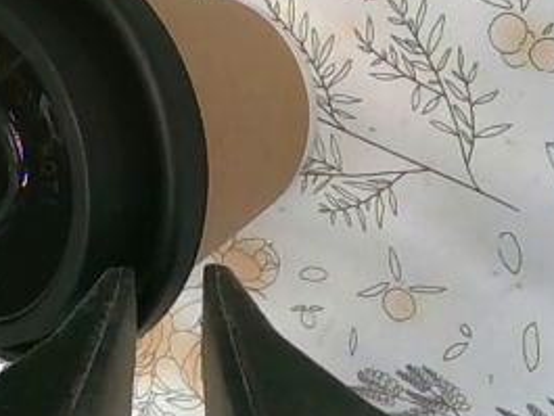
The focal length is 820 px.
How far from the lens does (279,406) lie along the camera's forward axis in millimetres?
85

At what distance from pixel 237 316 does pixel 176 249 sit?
3.5 cm

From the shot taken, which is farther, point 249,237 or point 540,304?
point 249,237

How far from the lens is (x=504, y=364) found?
0.22m

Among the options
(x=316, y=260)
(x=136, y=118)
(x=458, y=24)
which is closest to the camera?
(x=136, y=118)

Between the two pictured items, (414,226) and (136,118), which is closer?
(136,118)

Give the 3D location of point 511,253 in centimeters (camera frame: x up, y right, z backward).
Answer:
(-1.1, 5.8, -21.5)

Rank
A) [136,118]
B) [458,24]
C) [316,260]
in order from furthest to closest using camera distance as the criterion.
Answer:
1. [316,260]
2. [458,24]
3. [136,118]

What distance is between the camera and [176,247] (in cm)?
14.7

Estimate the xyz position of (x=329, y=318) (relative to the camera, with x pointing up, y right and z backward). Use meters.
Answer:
(-0.032, 0.014, -0.242)

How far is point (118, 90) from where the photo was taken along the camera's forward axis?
143 mm

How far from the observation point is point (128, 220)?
144 millimetres

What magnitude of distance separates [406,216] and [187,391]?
0.321ft

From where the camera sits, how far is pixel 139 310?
0.15 m

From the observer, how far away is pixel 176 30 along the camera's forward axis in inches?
6.28

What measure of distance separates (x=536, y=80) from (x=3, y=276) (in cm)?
13.2

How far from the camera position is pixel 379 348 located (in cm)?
23.7

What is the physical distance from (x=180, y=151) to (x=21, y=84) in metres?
0.03

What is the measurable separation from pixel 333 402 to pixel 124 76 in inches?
3.11

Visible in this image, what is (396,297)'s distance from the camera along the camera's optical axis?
0.23 meters

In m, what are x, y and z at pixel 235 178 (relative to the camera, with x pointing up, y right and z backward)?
(0.006, -0.009, -0.176)

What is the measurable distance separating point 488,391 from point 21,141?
0.14 m

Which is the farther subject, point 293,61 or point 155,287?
point 293,61
